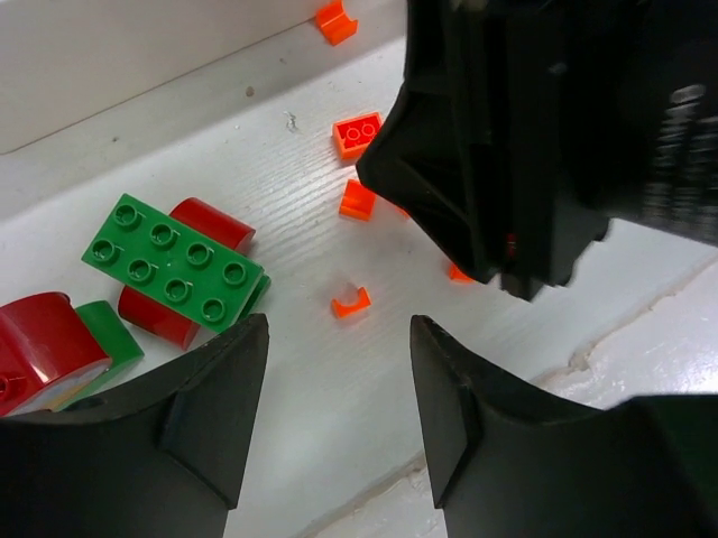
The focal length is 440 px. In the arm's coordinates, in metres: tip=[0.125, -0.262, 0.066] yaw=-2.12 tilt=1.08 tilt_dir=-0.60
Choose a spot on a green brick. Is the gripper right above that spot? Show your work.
Green brick: pixel (146, 249)
Spot straight below the gripper: (336, 333)
Gap right in the image ~ -0.076 m
Gap up in the image ~ 0.030 m
Image right, in the arm's axes = (cos(yaw), sin(yaw)) = (cos(-2.12), sin(-2.12)) = (-0.522, -0.853)
Image up, in the arm's axes = (-sin(yaw), cos(yaw)) = (0.853, -0.522)
Move = gap right * image right + gap up * image up = -0.076 * (-0.522, -0.853) + 0.030 * (0.853, -0.522) = (0.065, 0.049) m
Target = tip + move = (0.125, -0.262) + (0.065, 0.049) = (0.190, -0.213) m
Length of the move = sqrt(0.065**2 + 0.049**2) = 0.081 m
Lined up (within 0.02 m)? 0.081 >= 0.02, so no
